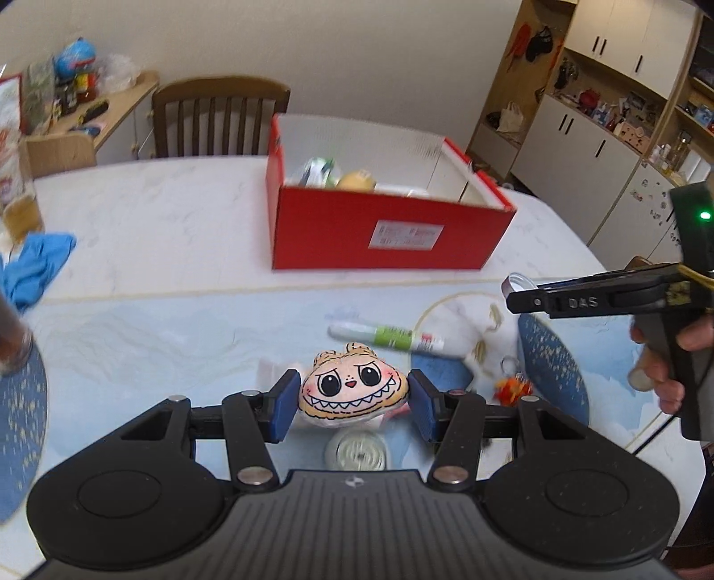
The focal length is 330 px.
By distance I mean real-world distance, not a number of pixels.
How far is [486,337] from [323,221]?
8.82 inches

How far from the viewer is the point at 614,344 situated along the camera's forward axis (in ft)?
1.366

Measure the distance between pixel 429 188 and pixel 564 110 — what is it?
2.306 m

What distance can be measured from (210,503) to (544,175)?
2813 mm

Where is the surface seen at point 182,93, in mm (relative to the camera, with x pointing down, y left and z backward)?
(-646, 539, -809)

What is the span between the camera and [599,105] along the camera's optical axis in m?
1.764

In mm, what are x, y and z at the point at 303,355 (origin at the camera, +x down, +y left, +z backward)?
(53, 45, -300)

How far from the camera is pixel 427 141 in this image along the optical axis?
495 millimetres

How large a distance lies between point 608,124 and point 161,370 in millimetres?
2926

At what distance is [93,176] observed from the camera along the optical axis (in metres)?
0.418

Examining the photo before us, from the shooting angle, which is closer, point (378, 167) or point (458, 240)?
point (458, 240)

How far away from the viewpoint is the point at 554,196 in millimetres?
2145

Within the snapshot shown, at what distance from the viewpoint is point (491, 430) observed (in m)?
0.092

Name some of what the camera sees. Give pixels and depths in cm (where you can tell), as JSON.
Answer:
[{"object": "open red box", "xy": [388, 232], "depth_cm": 35.2}, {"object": "chair", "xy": [221, 88], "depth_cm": 85.7}, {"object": "orange keychain", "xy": [513, 388], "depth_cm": 30.4}, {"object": "blue cloth", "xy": [36, 263]}, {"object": "small plush toy", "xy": [353, 388], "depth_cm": 14.2}]

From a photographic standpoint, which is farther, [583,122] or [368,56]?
[583,122]

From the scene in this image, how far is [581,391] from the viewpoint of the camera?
1.106ft

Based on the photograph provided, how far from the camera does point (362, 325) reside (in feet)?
1.042

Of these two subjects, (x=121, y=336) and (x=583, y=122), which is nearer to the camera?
(x=121, y=336)
